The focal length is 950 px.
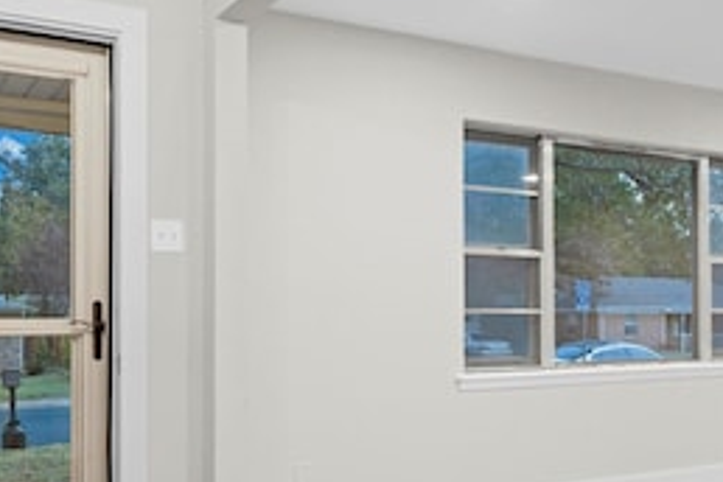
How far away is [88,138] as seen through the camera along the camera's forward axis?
11.8 feet

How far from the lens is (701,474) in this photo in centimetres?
550

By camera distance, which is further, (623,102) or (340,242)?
(623,102)

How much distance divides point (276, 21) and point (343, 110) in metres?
0.51

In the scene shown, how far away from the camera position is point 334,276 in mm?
4588

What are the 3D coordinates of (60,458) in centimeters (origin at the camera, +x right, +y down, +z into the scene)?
(-111, 82, 361)

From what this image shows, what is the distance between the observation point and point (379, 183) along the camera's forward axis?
4734 millimetres

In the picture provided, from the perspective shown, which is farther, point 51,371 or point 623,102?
point 623,102

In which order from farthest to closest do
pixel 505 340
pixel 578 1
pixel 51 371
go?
pixel 505 340
pixel 578 1
pixel 51 371

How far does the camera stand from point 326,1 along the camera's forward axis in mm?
4373

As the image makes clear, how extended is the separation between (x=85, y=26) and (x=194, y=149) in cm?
55

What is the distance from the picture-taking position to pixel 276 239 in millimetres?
4481

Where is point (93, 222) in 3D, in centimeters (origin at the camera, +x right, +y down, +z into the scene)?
(-95, -5, 357)

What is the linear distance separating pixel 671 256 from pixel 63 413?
381 cm

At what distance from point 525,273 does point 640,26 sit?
4.78ft

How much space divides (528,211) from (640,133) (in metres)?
0.88

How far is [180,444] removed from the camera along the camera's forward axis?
353 cm

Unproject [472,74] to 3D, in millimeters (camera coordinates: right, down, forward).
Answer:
(592, -862, 5010)

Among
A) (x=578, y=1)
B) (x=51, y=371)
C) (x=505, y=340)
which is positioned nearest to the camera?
(x=51, y=371)

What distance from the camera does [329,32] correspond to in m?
4.68

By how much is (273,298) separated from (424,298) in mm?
802

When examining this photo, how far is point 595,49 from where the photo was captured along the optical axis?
16.3 ft

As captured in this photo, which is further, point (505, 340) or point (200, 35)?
point (505, 340)
